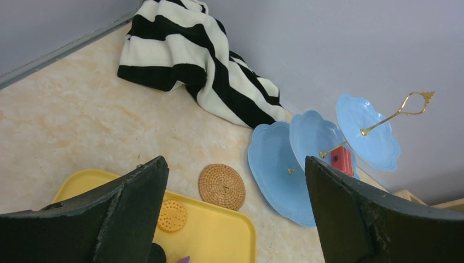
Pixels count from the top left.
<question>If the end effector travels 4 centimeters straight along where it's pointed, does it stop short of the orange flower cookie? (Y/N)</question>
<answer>Y</answer>
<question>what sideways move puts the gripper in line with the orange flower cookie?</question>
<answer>About 9.5 centimeters to the left.</answer>
